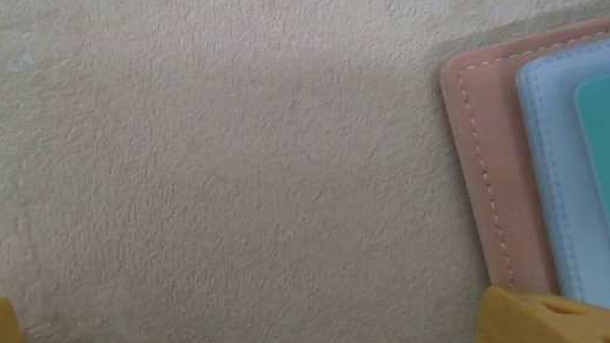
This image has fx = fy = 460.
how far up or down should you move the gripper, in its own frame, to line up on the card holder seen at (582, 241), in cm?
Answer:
1.4 up
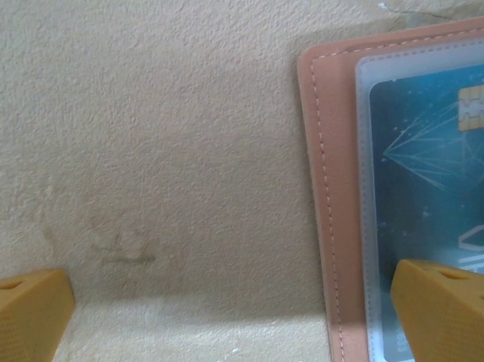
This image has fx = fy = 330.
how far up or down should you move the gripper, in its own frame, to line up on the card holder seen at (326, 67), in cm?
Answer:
5.6 up
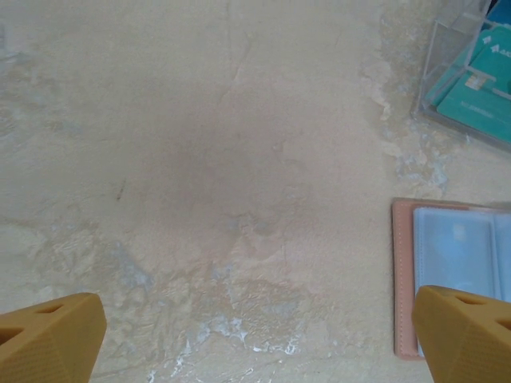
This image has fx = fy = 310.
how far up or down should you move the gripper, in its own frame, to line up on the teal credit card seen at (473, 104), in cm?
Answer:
3.1 up
